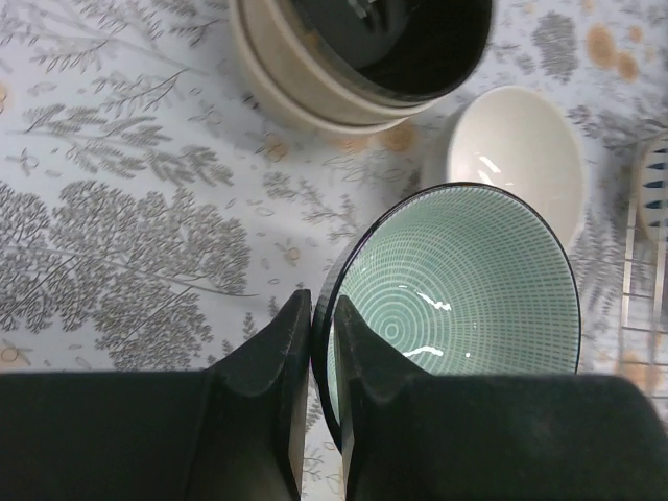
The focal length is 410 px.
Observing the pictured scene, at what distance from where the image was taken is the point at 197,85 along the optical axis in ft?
0.776

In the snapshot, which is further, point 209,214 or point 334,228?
point 334,228

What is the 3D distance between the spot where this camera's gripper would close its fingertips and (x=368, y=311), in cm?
3.4

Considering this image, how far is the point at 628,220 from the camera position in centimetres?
39.4

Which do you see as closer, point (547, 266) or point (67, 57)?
point (547, 266)

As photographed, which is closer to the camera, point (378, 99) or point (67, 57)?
point (378, 99)

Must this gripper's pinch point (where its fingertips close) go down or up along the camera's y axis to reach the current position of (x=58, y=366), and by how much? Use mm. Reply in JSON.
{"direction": "down", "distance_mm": 40}

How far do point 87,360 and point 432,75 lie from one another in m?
0.227

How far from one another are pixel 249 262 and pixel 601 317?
0.334 metres

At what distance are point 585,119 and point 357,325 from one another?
0.375 m

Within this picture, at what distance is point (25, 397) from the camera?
33 mm

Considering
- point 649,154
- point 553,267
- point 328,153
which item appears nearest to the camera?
point 553,267

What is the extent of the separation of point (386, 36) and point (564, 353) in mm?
175

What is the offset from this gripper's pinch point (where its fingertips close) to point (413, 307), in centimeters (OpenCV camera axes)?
(4.1, 0.6, 3.5)

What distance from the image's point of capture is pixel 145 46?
226 millimetres

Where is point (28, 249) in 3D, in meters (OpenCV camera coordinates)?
(-0.150, -0.002, 0.204)

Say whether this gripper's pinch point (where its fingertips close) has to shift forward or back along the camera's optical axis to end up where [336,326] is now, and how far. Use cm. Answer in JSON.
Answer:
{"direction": "back", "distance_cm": 2.9}

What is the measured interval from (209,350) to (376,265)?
0.124 metres

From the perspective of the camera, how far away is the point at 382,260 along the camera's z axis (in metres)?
0.168

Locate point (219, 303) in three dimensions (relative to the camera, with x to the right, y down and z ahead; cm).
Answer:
(-6.3, 2.9, 24.1)

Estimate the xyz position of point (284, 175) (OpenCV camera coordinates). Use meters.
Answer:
(-0.026, -0.049, 0.257)

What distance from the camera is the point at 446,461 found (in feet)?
0.099

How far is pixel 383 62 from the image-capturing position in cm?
21.5

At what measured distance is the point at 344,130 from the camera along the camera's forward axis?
203 mm

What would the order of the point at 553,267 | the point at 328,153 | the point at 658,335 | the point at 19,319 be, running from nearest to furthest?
1. the point at 553,267
2. the point at 19,319
3. the point at 328,153
4. the point at 658,335

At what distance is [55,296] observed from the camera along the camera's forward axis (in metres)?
0.209

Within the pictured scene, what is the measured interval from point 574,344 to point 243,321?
0.562 ft
